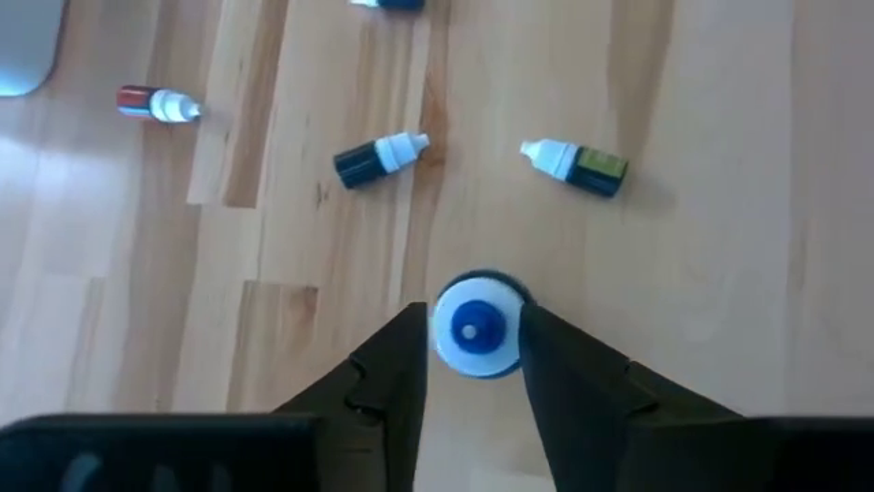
<question>How far do I need to slide sideways to line up with the white cap at (475, 328) in centimeters?</question>
<answer>0.1 cm to the left</answer>
<question>The white cap at (475, 328) is how far from the camera?
(1) 11.2 cm
(2) 6.8 cm</question>
<answer>(1) 11.2 cm</answer>
